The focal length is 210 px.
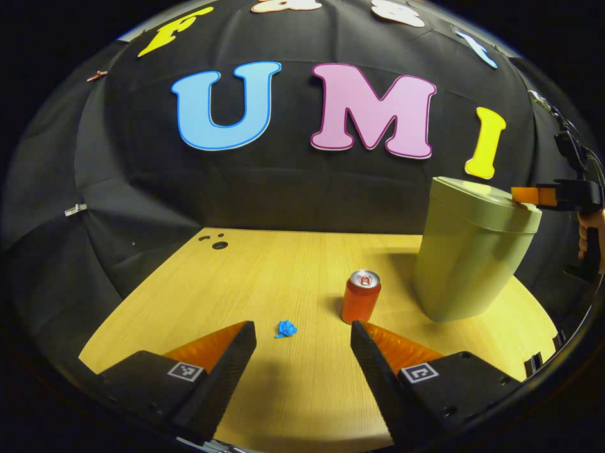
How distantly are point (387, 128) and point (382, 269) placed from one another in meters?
0.45

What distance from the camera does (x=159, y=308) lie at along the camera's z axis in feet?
1.15

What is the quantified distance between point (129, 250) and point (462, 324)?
107.9cm

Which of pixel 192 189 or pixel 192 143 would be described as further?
pixel 192 189

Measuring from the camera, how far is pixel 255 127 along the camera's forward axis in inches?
19.91

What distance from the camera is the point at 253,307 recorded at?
0.39 m

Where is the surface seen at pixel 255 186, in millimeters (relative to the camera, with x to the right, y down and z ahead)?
(-146, -145, 621)

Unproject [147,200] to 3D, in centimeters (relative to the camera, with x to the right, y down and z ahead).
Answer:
(-58.0, -11.9, 60.6)

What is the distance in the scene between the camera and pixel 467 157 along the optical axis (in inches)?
18.75

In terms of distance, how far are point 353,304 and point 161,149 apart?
0.74m

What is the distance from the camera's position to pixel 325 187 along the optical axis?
611 millimetres

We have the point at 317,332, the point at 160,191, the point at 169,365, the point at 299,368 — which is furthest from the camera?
the point at 160,191

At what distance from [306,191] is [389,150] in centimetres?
29.0

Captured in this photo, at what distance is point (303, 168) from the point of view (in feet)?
1.90

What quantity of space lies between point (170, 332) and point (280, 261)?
1.185 ft

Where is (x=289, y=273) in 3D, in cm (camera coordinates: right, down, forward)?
(-3.3, 13.8, 51.3)

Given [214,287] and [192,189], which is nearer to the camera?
[214,287]

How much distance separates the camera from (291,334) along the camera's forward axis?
0.33 m

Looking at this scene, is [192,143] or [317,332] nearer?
[317,332]

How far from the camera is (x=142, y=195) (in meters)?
0.59

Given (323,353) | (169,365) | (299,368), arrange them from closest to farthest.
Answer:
(169,365) < (299,368) < (323,353)

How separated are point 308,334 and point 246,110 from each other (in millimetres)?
635

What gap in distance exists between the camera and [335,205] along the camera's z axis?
0.65m
